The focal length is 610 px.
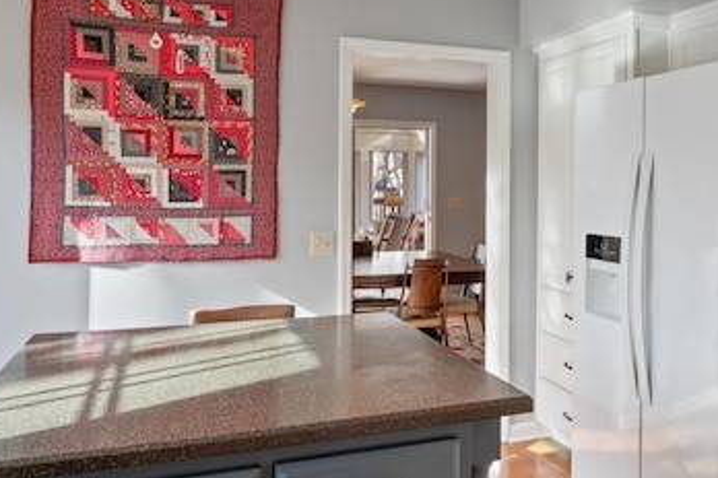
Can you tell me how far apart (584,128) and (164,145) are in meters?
1.83

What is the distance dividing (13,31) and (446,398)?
7.62 ft

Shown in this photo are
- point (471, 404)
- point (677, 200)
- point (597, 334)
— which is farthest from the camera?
point (597, 334)

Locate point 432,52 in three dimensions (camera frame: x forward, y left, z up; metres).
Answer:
(3.09, -0.38, 0.97)

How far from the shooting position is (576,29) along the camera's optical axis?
286 centimetres

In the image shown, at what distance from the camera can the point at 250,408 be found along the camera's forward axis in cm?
125

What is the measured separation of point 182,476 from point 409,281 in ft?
11.4

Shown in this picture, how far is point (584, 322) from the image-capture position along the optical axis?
2603mm

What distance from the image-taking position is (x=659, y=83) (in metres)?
2.15

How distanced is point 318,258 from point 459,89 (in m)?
4.07

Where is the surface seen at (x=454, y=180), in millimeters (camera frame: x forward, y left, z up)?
(6683, -1056, 663)

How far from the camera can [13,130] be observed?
2.53 metres

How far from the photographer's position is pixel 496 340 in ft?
11.0

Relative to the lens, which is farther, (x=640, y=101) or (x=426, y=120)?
(x=426, y=120)

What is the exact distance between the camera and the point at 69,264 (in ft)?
8.70

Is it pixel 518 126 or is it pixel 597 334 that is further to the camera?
pixel 518 126

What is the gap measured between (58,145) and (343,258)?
137 centimetres

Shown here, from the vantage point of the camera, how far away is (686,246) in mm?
2064

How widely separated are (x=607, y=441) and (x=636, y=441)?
0.57ft

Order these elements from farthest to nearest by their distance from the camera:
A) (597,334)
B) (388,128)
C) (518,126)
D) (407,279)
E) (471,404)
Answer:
(388,128)
(407,279)
(518,126)
(597,334)
(471,404)

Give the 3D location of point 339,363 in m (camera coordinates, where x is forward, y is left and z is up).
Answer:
(1.56, 0.05, -0.30)

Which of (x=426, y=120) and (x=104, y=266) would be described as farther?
(x=426, y=120)

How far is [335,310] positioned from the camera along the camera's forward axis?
3.03 metres
